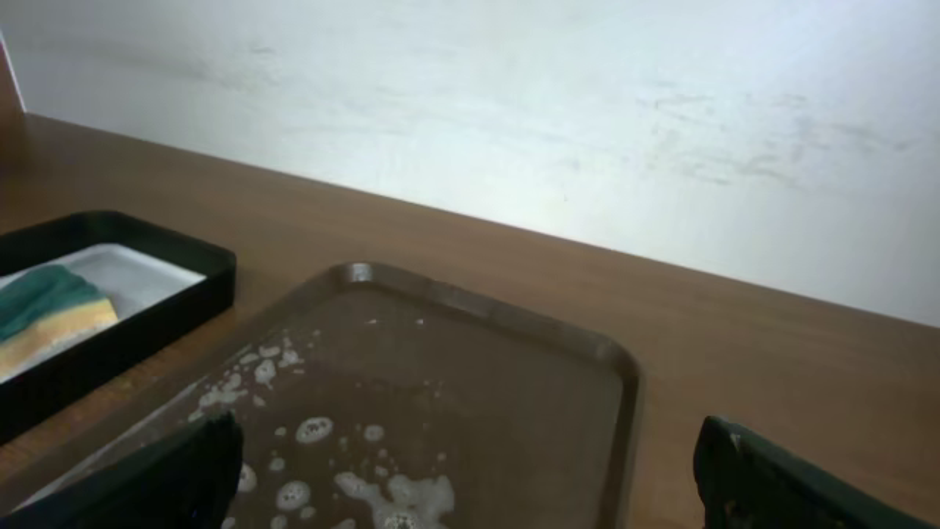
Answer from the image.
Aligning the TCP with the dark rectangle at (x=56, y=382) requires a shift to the left.
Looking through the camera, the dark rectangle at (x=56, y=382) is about 11 inches away.
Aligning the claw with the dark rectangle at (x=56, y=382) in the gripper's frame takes 10 inches left and 5 inches down.
